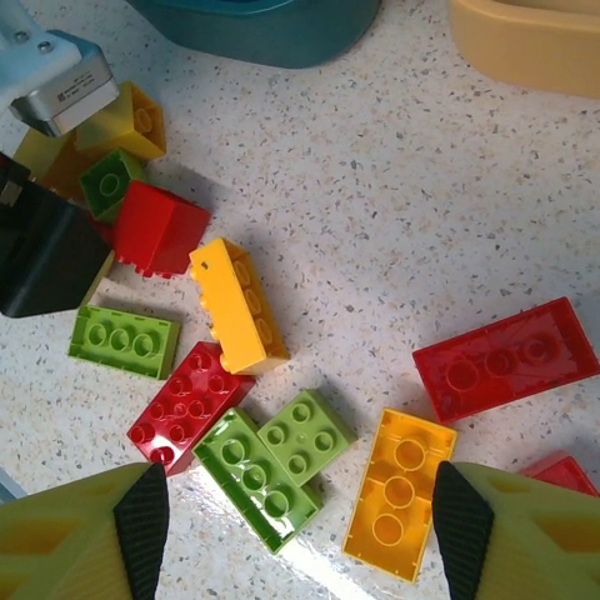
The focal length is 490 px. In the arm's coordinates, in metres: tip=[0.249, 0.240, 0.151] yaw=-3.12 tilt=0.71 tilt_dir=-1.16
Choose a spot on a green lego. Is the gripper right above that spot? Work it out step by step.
Green lego: pixel (111, 338)
Where the gripper would land: (391, 436)
Offset right in the picture: about -0.152 m
Offset up in the picture: about 0.050 m
Picture right, in the arm's axes = (cos(yaw), sin(yaw)) = (cos(-3.12), sin(-3.12)) = (-1.000, -0.022)
Picture up, in the arm's axes = (-sin(yaw), cos(yaw)) = (0.022, -1.000)
Move = offset right * picture right + offset up * picture up = -0.152 * (-1.000, -0.022) + 0.050 * (0.022, -1.000) = (0.153, -0.047) m
Goal = tip + move = (0.249, 0.240) + (0.153, -0.047) = (0.402, 0.193) m
Distance to move = sqrt(0.153^2 + (-0.047)^2) = 0.160 m
Lined up (within 0.02 m)? 0.160 >= 0.02, so no
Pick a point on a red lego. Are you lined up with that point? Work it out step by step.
Red lego: pixel (536, 350)
Where the gripper would land: (391, 436)
Offset right in the picture: about 0.059 m
Offset up in the picture: about 0.034 m
Picture right, in the arm's axes = (cos(yaw), sin(yaw)) = (cos(-3.12), sin(-3.12)) = (-1.000, -0.022)
Picture up, in the arm's axes = (-sin(yaw), cos(yaw)) = (0.022, -1.000)
Move = offset right * picture right + offset up * picture up = 0.059 * (-1.000, -0.022) + 0.034 * (0.022, -1.000) = (-0.058, -0.035) m
Goal = tip + move = (0.249, 0.240) + (-0.058, -0.035) = (0.191, 0.205) m
Distance to move = sqrt((-0.058)^2 + (-0.035)^2) = 0.068 m
Lined up (within 0.02 m)? 0.068 >= 0.02, so no
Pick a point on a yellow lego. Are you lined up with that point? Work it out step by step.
Yellow lego: pixel (389, 525)
Where the gripper would land: (391, 436)
Offset right in the picture: about -0.003 m
Offset up in the picture: about -0.036 m
Picture right, in the arm's axes = (cos(yaw), sin(yaw)) = (cos(-3.12), sin(-3.12)) = (-1.000, -0.022)
Picture up, in the arm's axes = (-sin(yaw), cos(yaw)) = (0.022, -1.000)
Move = offset right * picture right + offset up * picture up = -0.003 * (-1.000, -0.022) + (-0.036) * (0.022, -1.000) = (0.002, 0.036) m
Goal = tip + move = (0.249, 0.240) + (0.002, 0.036) = (0.251, 0.276) m
Distance to move = sqrt(0.002^2 + 0.036^2) = 0.036 m
Lined up (within 0.02 m)? 0.036 >= 0.02, so no
